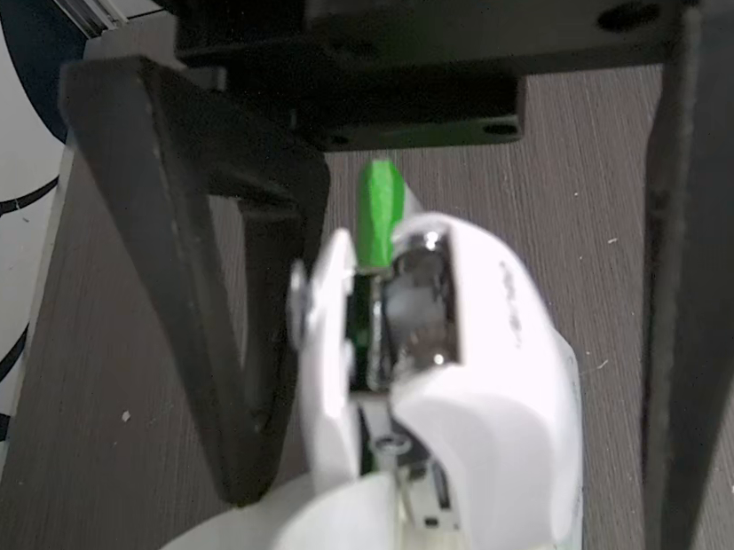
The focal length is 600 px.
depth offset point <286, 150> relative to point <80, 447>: -0.33 m.
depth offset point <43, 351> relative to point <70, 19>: -0.14 m.
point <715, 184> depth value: 0.07 m.
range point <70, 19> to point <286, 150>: 0.65 m.
